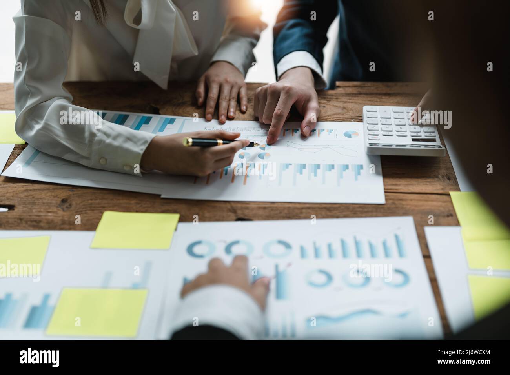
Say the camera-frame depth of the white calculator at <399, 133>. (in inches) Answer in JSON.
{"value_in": 27.1}

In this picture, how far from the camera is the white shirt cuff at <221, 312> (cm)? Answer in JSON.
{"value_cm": 50.5}

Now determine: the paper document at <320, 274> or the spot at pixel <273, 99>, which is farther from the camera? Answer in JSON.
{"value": "spot at pixel <273, 99>"}

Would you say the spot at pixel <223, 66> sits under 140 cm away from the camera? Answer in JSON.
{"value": true}

